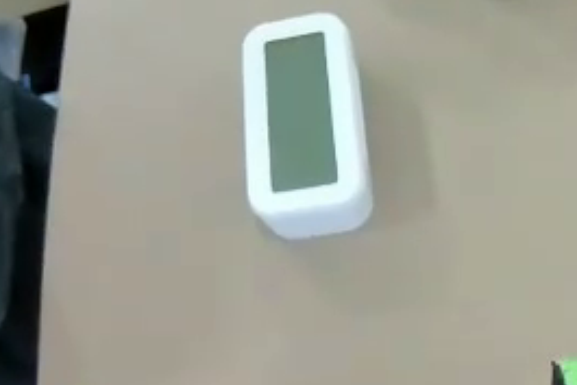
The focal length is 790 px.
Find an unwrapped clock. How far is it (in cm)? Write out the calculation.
Position in the image: (308, 122)
Edge pixels: (291, 21), (313, 235)
Apparent size = sqrt((313 - 291)^2 + (235 - 21)^2) = 215 px
True size ≈ 14.1 cm
Distance from the camera = focal length * true size / apparent size = 790 * 14.1 / 215 = 51.8 cm
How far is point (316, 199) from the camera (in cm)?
45.5
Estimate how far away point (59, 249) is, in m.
0.528
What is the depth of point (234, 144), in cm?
53.5
